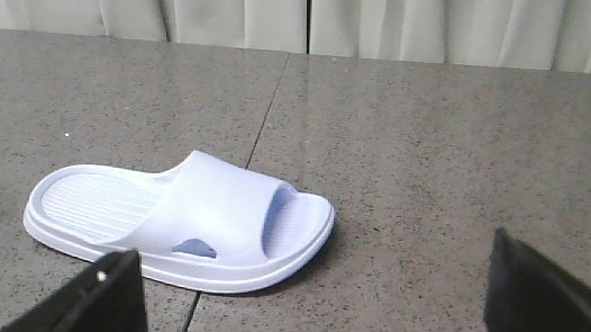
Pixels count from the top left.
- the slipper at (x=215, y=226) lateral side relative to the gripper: left
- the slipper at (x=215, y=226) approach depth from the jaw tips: 0.250 m
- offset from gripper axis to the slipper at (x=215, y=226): left by 0.068 m and down by 0.129 m
